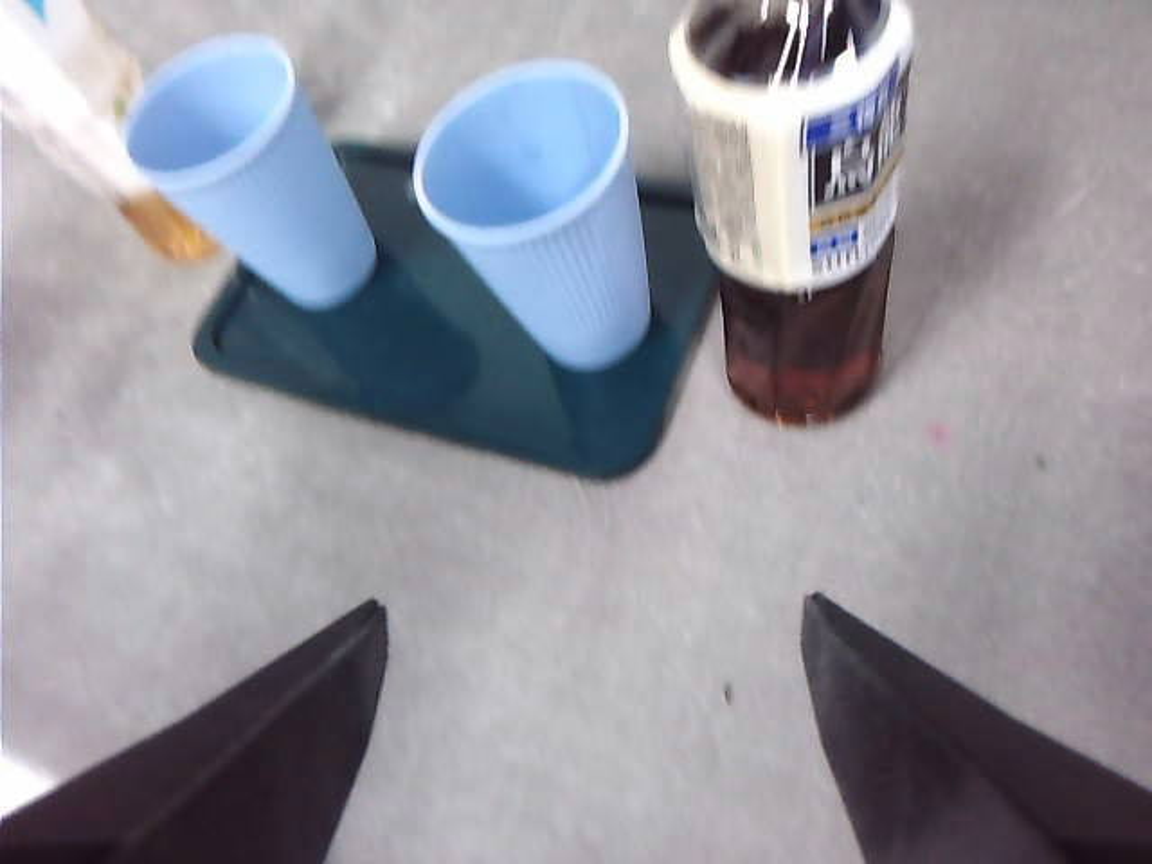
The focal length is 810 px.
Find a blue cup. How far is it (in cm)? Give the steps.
Position in the image: (225, 135)
Edges: (185, 213), (328, 145)
Span in pixels = √((328 − 185)² + (213 − 145)²) = 158 px
Real span ≈ 6.9 cm
Depth = focal length × real span / span in pixels = 810 × 6.9 / 158 = 35.4 cm
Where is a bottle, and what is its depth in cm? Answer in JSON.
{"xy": [794, 85], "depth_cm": 20.7}
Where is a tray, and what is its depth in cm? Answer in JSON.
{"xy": [422, 351], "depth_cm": 40.4}
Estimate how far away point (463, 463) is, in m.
0.374
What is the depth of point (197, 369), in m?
0.441
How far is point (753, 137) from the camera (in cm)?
22.4
